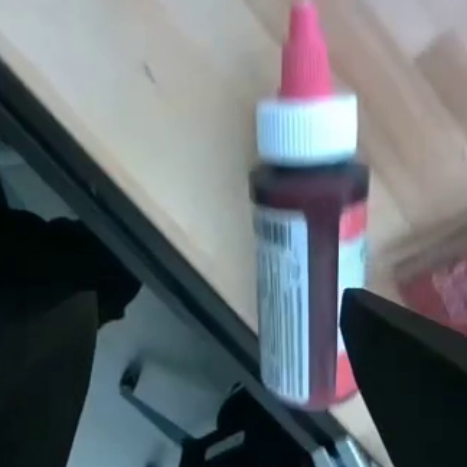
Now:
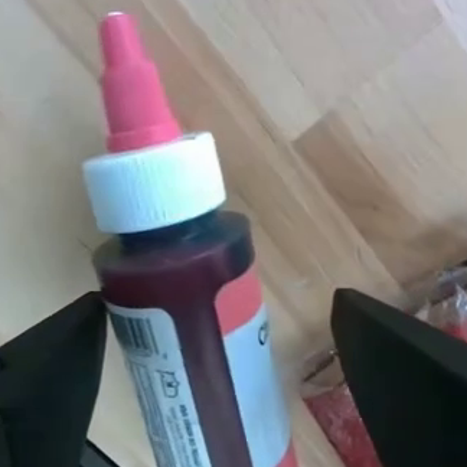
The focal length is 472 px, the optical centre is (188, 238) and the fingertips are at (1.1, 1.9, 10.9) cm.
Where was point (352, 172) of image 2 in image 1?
[464, 85]
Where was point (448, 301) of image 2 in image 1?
out of view
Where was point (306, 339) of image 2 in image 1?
[405, 229]
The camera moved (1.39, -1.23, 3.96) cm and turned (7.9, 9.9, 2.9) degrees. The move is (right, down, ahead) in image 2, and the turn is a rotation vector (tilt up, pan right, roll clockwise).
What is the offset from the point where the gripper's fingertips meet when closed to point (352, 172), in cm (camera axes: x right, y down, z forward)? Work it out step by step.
Same point in image 1: (464, 85)
Lens distortion: small, but the point shifts too little to triangulate reliably
Estimated depth ≈ 11.8 cm
Right of the camera = (x - centre x) * depth / focal length = (352 - 188) * 11.8 / 472 = 4.1 cm
Down from the camera = (y - centre y) * depth / focal length = (172 - 238) * 11.8 / 472 = -1.7 cm
From the fingertips = (right, down, depth) - fingertips = (4.1, -1.7, 11.8) - (1.1, 1.9, 10.9) = (3.0, -3.6, 0.9) cm
Between the fingers? no
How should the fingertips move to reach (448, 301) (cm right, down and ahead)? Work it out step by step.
Same point in image 1: out of view, so can't triangulate
Estimated depth ≈ 12.0 cm
Right of the camera = (x - centre x) * depth / focal length = (448 - 188) * 12.0 / 472 = 6.6 cm
Down from the camera = (y - centre y) * depth / focal length = (301 - 238) * 12.0 / 472 = 1.6 cm
From the fingertips = (right, down, depth) - fingertips = (6.6, 1.6, 12.0) - (1.1, 1.9, 10.9) = (5.5, -0.3, 1.1) cm
Between the fingers? no
